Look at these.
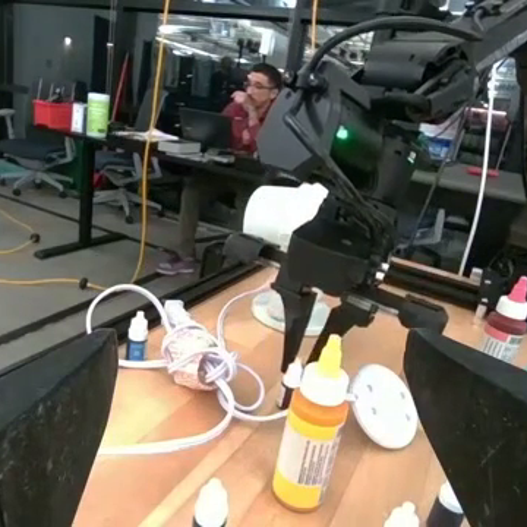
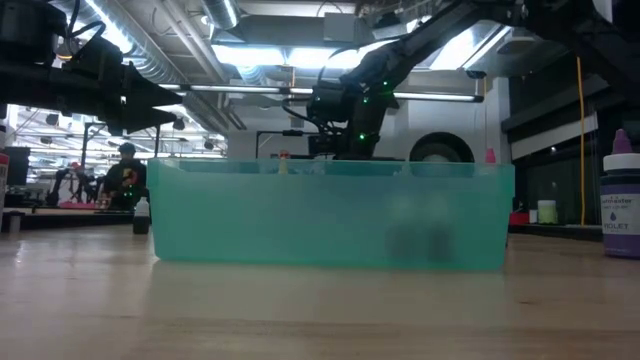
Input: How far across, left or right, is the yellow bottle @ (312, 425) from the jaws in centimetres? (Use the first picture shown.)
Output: 4.3 centimeters to the right.
